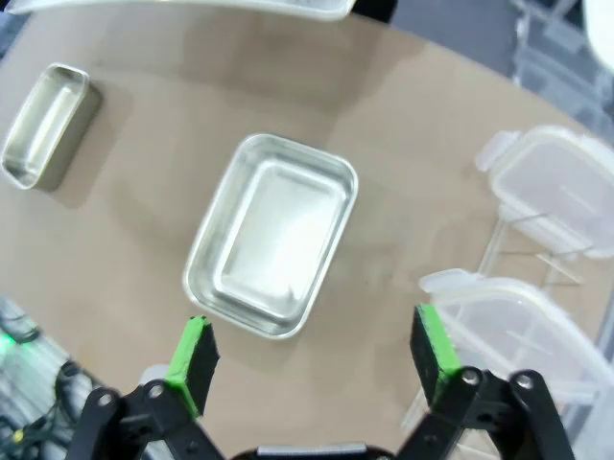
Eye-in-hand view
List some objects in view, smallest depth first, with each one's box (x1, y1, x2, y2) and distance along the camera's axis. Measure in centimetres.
- clear plastic lid: [476, 126, 614, 258], 26.3 cm
- white wire rack: [401, 214, 592, 460], 33.8 cm
- clear plastic lid: [419, 269, 614, 404], 34.2 cm
- rectangular metal container: [183, 134, 358, 339], 38.2 cm
- rectangular metal container: [0, 64, 102, 191], 43.5 cm

